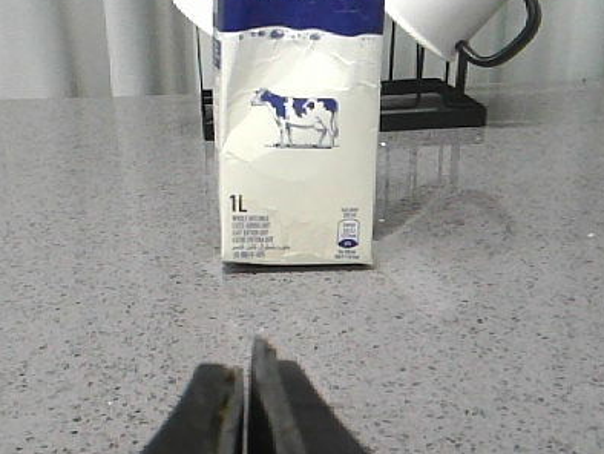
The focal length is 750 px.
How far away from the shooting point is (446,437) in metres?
0.25

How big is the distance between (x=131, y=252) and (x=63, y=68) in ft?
1.38

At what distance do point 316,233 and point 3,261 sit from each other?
0.16 meters

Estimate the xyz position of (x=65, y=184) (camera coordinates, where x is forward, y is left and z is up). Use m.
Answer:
(0.493, 0.158, 0.028)

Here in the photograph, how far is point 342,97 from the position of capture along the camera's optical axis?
1.082ft

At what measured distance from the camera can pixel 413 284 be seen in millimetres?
348

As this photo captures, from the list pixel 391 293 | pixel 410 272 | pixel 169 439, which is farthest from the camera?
pixel 410 272

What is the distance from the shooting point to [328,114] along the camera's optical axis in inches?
13.08

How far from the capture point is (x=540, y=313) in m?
0.32

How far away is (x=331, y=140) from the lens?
13.25 inches

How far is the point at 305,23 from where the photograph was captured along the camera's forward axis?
0.32 m

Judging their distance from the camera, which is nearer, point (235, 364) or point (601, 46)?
point (235, 364)

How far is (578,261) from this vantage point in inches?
14.62

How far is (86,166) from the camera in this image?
529 mm

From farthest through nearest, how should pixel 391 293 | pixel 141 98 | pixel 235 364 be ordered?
1. pixel 141 98
2. pixel 391 293
3. pixel 235 364

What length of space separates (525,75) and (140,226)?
0.50 meters

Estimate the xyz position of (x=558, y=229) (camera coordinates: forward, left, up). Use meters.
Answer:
(0.409, -0.134, -0.001)

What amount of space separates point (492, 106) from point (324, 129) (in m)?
0.38

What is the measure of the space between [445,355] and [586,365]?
50 millimetres

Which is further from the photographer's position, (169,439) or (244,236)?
(244,236)

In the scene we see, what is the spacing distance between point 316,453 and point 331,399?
0.18 meters

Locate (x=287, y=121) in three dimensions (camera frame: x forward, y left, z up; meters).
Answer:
(0.333, 0.007, 0.046)

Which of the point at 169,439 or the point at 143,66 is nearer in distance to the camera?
the point at 169,439
